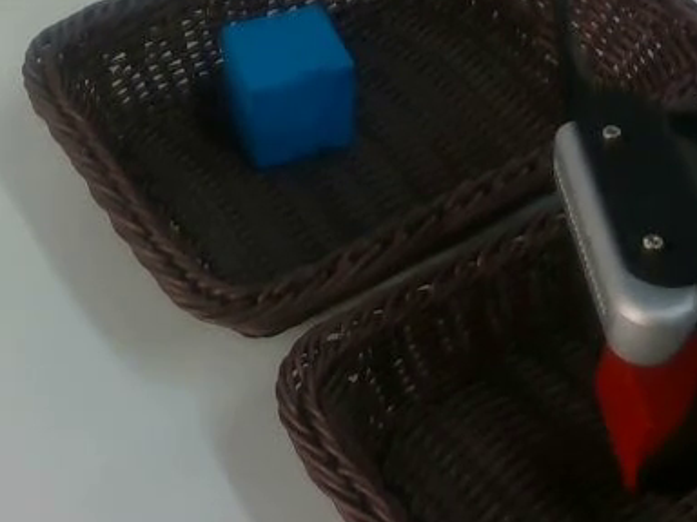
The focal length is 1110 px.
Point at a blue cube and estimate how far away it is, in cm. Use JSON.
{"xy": [291, 80], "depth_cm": 50.2}
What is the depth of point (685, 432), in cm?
38.0
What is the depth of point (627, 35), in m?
0.543
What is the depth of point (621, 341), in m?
0.306
